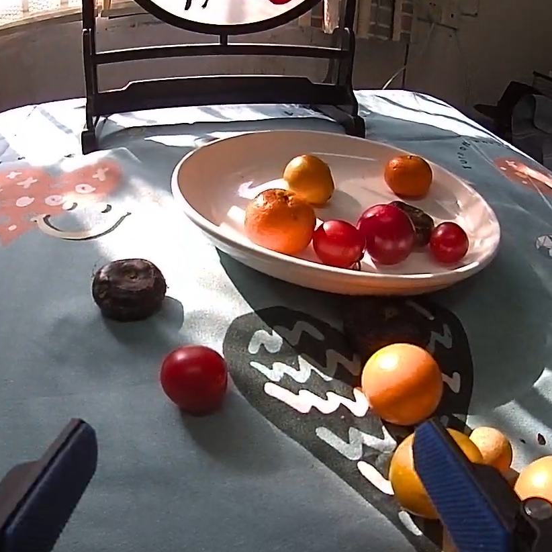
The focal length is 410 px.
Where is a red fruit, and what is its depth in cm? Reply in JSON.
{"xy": [191, 373], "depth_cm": 17.9}
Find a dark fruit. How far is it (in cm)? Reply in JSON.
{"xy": [127, 288], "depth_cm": 22.2}
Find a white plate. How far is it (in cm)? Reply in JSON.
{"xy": [217, 178], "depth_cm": 34.0}
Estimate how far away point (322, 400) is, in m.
0.193
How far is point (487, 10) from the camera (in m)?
0.974
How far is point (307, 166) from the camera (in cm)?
30.9
